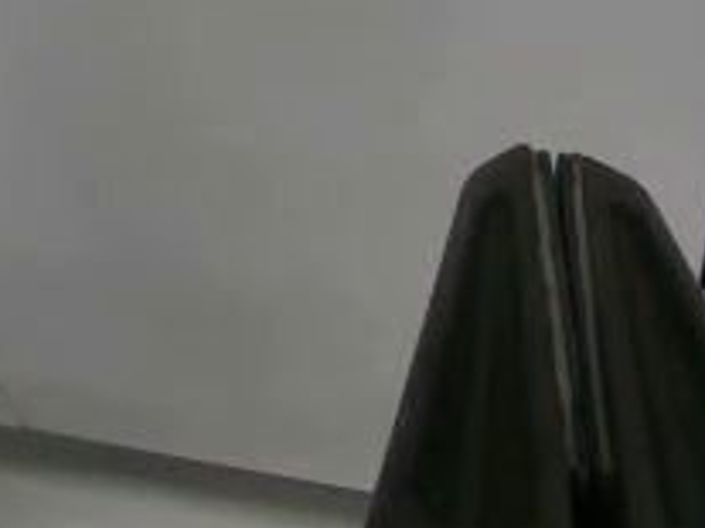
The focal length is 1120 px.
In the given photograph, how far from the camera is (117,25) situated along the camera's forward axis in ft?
1.264

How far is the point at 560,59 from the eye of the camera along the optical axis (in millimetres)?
344

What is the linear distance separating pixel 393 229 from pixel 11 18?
0.159 m

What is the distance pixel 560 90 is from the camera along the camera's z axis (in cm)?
35.4

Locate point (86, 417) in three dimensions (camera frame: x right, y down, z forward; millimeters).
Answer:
(-151, 89, 671)

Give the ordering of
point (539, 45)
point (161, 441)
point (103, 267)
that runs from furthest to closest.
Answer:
point (161, 441), point (103, 267), point (539, 45)

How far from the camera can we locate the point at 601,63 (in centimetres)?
34.1

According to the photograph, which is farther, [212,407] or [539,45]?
[212,407]

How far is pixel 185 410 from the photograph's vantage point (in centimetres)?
62.7

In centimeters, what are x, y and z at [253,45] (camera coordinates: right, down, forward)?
(-3.1, -7.3, 37.5)

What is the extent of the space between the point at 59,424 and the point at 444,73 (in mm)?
418

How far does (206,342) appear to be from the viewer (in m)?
0.557

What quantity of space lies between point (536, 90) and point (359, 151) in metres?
0.077

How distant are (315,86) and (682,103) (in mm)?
125

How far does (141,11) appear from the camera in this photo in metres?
0.376

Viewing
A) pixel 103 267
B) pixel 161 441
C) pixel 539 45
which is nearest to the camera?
pixel 539 45

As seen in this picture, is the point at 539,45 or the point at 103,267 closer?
the point at 539,45

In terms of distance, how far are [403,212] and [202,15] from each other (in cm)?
11.2

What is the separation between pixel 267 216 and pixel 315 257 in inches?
1.15

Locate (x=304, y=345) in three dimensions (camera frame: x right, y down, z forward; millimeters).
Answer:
(-20, 39, 536)

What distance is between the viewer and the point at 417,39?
0.352 metres

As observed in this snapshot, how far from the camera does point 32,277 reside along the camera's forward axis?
21.55 inches
